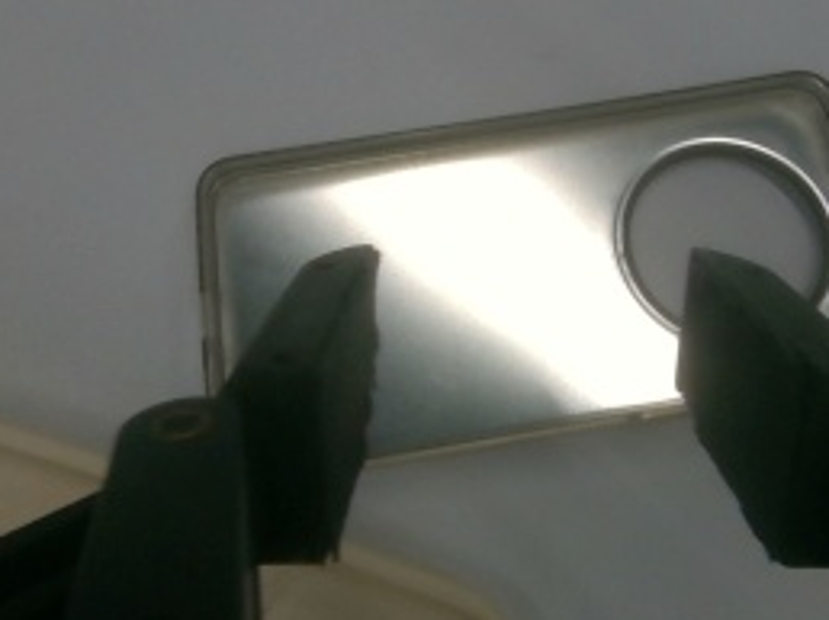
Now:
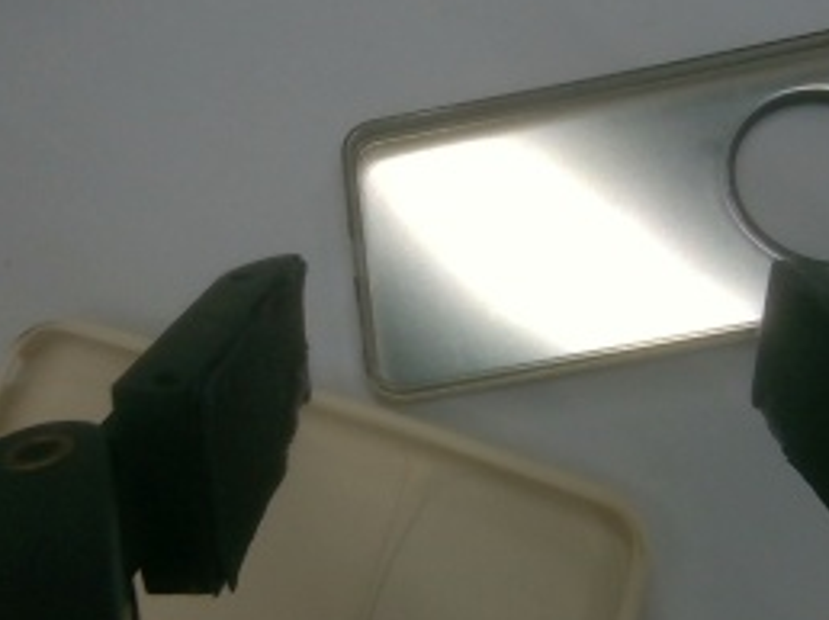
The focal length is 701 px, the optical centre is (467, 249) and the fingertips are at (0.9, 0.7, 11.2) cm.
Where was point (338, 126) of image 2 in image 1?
[196, 161]
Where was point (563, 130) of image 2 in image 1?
[449, 175]
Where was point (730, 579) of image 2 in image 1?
out of view
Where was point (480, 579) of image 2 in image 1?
out of view
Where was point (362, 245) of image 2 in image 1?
[216, 301]
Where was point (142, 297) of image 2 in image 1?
out of view
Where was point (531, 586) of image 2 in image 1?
out of view
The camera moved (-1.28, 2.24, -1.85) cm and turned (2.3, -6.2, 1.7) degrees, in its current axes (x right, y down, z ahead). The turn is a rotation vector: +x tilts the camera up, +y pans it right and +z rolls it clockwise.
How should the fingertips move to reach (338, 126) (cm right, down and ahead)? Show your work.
Same point in image 1: (196, 161)
Lens distortion: small
With the camera's turn undone = (196, 161) rotated by (-2.3, 6.2, -1.7) degrees = (279, 199)
Shift in y = 199 − 126 = 73 px
Pixels from centre = 199 − 249 = -50 px
Depth = (focal length × move down − pixels from centre × move ahead) / shift = (701 × 2.24 − (-50) × (-1.85)) / 73 = (1570.24 − 92.5) / 73 = 1477.74 / 73 = 20.2 cm
Right of the camera = (x − centre x) × depth / focal length = (338 − 467) × 20.2 / 701 = -3.7 cm
Down from the camera = (y − centre y) × depth / focal length = (126 − 249) × 20.2 / 701 = -3.5 cm
From the fingertips = (right, down, depth) − fingertips = (-3.7, -3.5, 20.2) − (0.9, 0.7, 11.2) = (-4.6, -4.2, 9.0) cm
Between the fingers? no
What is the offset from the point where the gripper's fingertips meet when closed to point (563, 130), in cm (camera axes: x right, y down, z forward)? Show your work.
Same point in image 1: (449, 175)
Lens distortion: small
With the camera's turn undone = (449, 175) rotated by (-2.3, 6.2, -1.7) degrees = (523, 203)
Shift in y = 203 − 130 = 73 px
Pixels from centre = 203 − 249 = -46 px
Depth = (focal length × move down − pixels from centre × move ahead) / shift = (701 × 2.24 − (-46) × (-1.85)) / 73 = (1570.24 − 85.1) / 73 = 1485.14 / 73 = 20.3 cm
Right of the camera = (x − centre x) × depth / focal length = (563 − 467) × 20.3 / 701 = 2.8 cm
Down from the camera = (y − centre y) × depth / focal length = (130 − 249) × 20.3 / 701 = -3.4 cm
From the fingertips = (right, down, depth) − fingertips = (2.8, -3.4, 20.3) − (0.9, 0.7, 11.2) = (1.9, -4.1, 9.1) cm
Between the fingers? no
